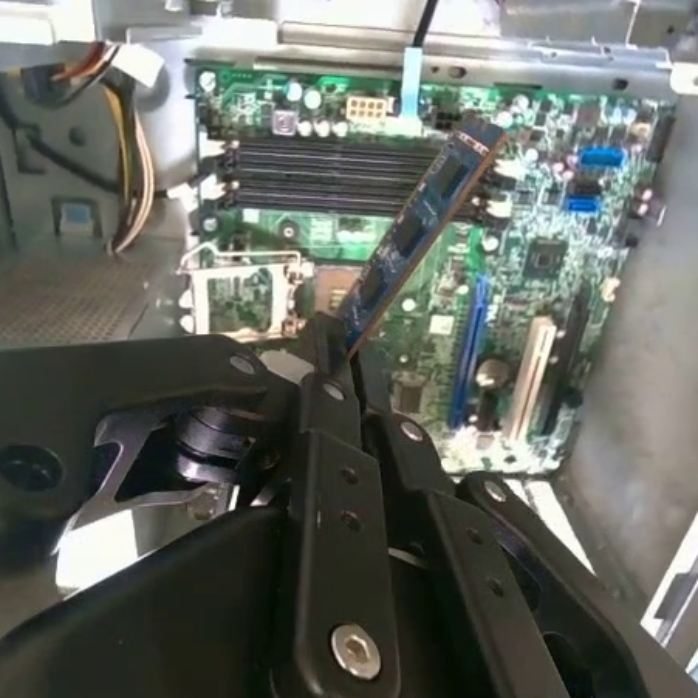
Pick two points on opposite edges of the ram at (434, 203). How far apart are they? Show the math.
Real size: about 5.9 cm
Edges: (347, 337), (487, 123)
Size in the image = sqrt((487 - 347)^2 + (337 - 123)^2) = 256 px
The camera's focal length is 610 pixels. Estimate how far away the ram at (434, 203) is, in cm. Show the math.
Depth = focal length * real size / size in the image = 610 * 5.9 / 256 = 14.1 cm
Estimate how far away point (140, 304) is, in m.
0.275
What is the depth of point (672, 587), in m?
0.267
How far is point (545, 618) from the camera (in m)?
0.096
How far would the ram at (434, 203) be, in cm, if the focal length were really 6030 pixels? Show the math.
Depth = focal length * real size / size in the image = 6030 * 5.9 / 256 = 139.0 cm
